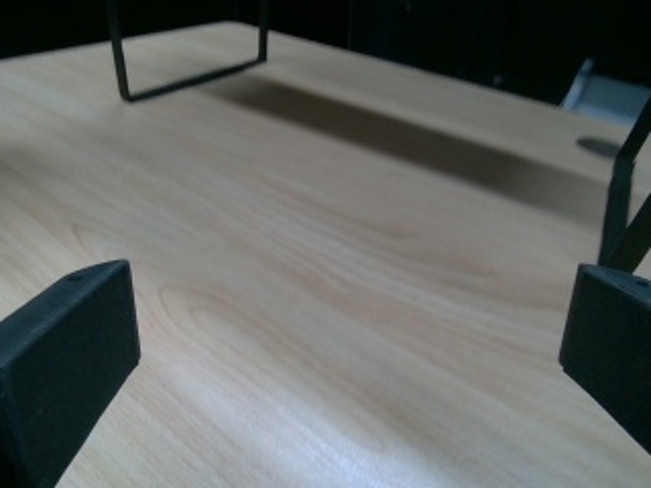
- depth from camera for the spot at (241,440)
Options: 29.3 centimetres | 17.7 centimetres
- 17.7 centimetres
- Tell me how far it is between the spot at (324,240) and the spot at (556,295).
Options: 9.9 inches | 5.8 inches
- 5.8 inches
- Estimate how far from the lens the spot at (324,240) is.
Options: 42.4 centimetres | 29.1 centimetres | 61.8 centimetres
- 29.1 centimetres
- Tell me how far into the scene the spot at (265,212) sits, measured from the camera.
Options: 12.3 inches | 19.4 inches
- 12.3 inches
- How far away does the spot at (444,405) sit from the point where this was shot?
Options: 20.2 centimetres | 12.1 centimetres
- 20.2 centimetres
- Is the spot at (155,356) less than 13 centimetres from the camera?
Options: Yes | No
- No
